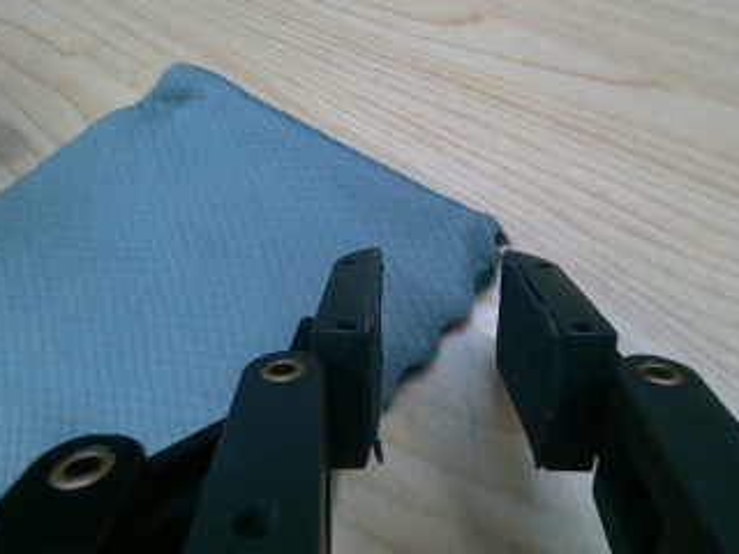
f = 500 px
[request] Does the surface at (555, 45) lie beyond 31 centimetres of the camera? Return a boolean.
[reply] false
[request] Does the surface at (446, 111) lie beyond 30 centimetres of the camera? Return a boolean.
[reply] false
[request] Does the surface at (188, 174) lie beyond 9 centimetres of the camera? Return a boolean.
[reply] true
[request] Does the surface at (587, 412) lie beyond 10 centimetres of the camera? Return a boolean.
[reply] false
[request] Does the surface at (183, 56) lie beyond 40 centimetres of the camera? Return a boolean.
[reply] false
